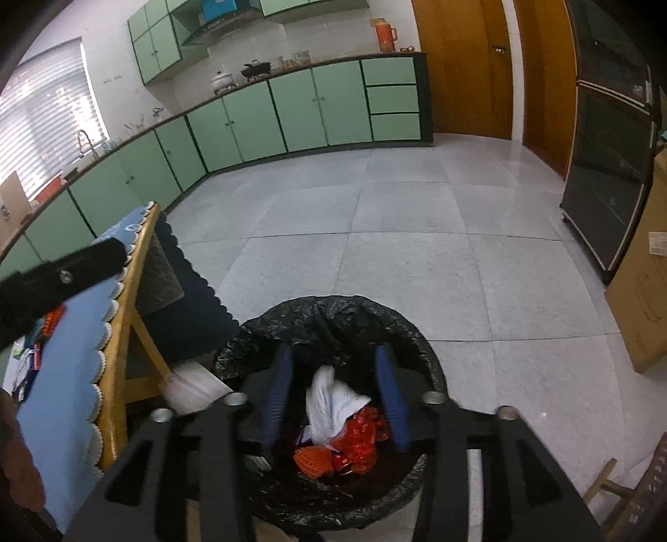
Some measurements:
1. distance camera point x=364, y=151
6.0 ft or so.
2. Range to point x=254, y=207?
About 4.7 ft.
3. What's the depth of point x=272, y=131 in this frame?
6.1 ft.
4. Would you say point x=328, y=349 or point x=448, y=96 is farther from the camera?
Farther: point x=448, y=96
